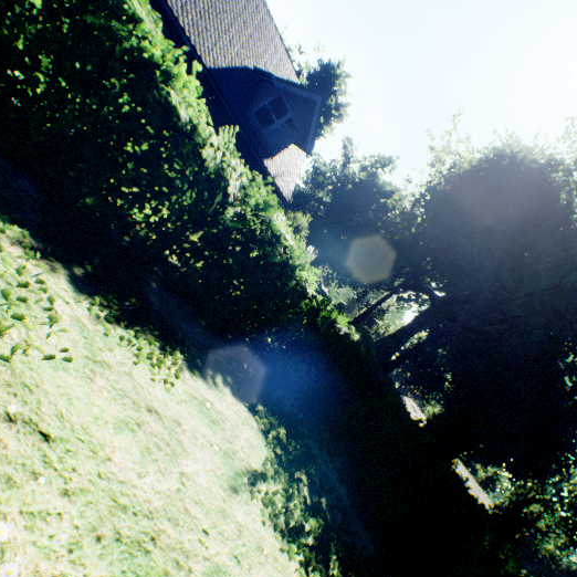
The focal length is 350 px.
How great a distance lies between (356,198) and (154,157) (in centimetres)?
5861

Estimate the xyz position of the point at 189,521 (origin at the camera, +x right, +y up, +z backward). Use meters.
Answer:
(-0.84, -2.00, -2.98)

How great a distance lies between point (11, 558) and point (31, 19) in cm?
502

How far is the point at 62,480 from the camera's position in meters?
2.29

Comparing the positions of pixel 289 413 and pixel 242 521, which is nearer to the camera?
pixel 242 521

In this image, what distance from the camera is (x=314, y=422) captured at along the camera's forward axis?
9.23 m

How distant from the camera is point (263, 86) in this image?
15697mm

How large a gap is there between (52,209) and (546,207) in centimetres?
3409

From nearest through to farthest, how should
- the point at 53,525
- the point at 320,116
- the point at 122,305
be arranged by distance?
the point at 53,525
the point at 122,305
the point at 320,116

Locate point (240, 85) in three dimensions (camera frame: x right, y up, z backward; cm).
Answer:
(-184, 795, -1464)

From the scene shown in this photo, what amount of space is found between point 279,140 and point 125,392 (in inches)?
610

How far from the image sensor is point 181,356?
4.86 meters

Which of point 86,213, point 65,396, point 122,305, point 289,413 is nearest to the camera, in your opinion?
point 65,396

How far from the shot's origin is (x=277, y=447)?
19.3 ft

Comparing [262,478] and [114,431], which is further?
[262,478]

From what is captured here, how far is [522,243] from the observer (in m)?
26.9

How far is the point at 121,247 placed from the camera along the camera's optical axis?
18.3 feet

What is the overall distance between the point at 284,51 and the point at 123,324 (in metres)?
18.6

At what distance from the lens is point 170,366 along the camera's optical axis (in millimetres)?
4432

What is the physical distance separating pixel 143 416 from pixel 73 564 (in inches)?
56.6

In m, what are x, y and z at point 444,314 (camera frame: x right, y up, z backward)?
(18.08, -3.05, -39.50)

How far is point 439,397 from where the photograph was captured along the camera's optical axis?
182 ft

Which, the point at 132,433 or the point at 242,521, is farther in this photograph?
the point at 242,521
